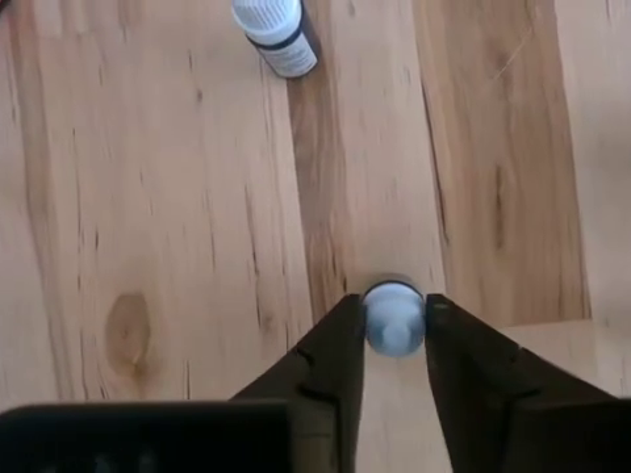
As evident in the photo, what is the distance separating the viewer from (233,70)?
5.79 inches

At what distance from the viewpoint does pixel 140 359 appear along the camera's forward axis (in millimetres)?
150

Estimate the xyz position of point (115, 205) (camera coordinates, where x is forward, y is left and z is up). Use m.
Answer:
(0.154, 0.069, 0.011)

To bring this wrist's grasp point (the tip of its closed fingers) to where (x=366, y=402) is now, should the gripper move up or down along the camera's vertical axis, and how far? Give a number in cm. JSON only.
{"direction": "down", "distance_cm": 3.4}

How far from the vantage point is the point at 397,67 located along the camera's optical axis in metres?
0.14

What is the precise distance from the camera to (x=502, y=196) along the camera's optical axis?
12.8 centimetres

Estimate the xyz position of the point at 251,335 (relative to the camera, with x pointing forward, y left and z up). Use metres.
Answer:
(0.142, 0.021, -0.033)

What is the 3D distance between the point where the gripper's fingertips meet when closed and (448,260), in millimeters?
33

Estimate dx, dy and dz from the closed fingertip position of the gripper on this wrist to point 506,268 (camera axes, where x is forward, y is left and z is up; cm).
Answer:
(1.9, -3.8, 0.9)

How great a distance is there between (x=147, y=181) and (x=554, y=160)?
134 millimetres

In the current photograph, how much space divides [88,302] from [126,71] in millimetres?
82

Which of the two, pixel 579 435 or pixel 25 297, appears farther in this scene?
pixel 25 297

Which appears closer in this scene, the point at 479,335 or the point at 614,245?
the point at 479,335

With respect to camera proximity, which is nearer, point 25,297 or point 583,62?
point 583,62

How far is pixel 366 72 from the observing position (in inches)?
5.42

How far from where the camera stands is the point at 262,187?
0.14m

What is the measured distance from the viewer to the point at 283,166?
143mm

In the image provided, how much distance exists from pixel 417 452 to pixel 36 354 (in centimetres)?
13.5

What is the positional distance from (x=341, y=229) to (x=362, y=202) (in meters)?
0.01

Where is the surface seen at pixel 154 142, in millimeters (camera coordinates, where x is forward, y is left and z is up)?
(152, 55, 32)

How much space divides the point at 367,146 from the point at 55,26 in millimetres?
121

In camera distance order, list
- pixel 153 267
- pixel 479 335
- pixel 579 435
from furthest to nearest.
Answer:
pixel 153 267
pixel 479 335
pixel 579 435

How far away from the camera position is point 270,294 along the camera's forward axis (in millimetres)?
142

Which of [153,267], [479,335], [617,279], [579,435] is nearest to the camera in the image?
[579,435]

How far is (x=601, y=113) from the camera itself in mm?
123

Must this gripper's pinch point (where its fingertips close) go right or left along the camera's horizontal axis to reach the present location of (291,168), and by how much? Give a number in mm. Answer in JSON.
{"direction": "left", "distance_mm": 29}
